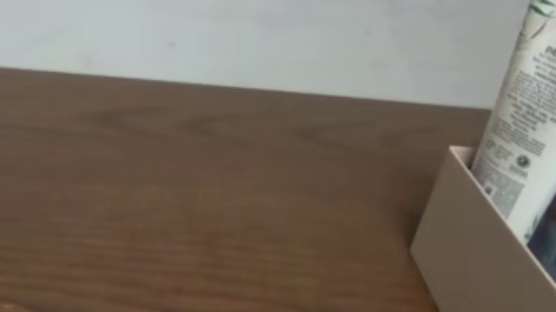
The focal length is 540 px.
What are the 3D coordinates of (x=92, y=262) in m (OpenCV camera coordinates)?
(-0.119, 0.068, 0.341)

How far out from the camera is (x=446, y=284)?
1.142 feet

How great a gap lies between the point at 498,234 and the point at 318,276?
12.3 cm

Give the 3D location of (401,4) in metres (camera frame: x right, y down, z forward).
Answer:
(0.135, -0.167, 0.605)

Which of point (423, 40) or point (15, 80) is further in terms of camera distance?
point (423, 40)

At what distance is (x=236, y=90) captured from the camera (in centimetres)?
61.9

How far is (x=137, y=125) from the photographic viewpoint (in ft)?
1.672

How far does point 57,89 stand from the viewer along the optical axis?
54.9cm

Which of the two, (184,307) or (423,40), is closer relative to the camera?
(184,307)

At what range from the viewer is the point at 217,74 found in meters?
0.615

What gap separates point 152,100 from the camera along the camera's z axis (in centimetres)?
56.2

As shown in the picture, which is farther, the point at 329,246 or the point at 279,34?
the point at 279,34

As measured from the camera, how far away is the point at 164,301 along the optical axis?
323mm

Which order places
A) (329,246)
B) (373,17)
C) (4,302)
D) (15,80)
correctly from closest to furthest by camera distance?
(4,302) < (329,246) < (15,80) < (373,17)

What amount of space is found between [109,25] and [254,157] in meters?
0.223

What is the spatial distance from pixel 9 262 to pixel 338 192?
259 millimetres

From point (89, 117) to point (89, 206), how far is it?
14.2cm

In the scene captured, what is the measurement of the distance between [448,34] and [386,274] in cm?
35.5

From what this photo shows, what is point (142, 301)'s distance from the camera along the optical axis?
320 millimetres

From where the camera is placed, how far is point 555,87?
0.305 m

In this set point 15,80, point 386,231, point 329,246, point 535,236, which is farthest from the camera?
point 15,80

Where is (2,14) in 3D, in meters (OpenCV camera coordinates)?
(-0.283, -0.146, 0.549)

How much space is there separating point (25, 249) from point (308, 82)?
384 mm
